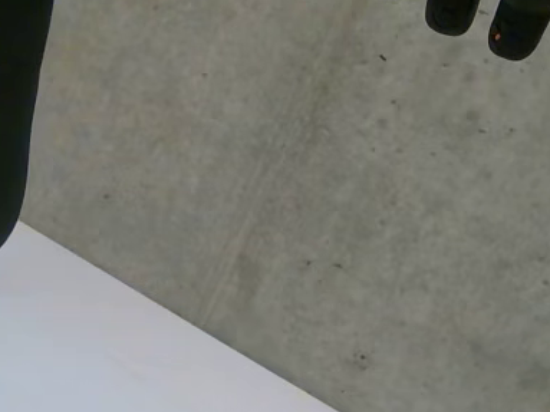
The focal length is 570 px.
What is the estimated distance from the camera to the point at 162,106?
2.549ft

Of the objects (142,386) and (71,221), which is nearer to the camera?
(142,386)

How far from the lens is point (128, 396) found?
1.860 ft

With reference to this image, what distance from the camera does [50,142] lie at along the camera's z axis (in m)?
0.840

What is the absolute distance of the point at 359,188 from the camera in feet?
2.294

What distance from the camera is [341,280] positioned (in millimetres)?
715

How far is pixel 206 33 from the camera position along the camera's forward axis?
74.9 cm

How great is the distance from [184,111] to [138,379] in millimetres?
353

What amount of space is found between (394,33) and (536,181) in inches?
9.38

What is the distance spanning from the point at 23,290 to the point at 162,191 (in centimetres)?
21.7

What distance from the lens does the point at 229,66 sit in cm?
74.3

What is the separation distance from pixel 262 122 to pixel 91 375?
362 mm

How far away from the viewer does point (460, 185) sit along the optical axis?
26.04 inches

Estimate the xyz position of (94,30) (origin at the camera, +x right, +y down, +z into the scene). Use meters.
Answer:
(-0.261, -0.253, 0.805)

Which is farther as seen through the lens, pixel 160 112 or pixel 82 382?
pixel 160 112

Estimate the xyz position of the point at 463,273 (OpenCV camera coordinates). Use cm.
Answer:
(22.1, 7.9, 66.7)

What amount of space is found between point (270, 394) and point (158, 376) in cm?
14.3

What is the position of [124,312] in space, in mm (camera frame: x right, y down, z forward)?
(-193, 135, 729)

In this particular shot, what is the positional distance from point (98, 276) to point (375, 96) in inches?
17.74

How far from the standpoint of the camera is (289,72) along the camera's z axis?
0.717 meters
